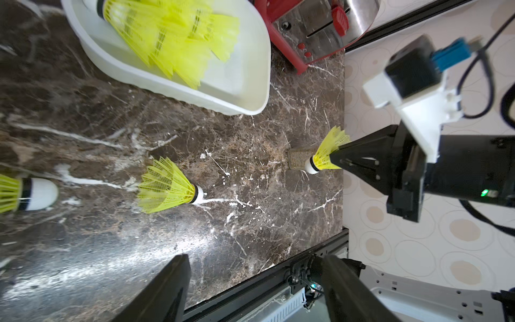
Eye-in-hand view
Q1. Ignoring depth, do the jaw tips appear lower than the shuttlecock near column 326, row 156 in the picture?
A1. Yes.

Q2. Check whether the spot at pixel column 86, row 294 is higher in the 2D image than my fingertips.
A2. No.

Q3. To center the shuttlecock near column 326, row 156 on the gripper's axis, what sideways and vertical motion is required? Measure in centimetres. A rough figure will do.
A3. Move the gripper 11 cm to the right and 3 cm down.

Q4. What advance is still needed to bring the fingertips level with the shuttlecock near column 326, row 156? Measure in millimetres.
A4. Around 181 mm to go.

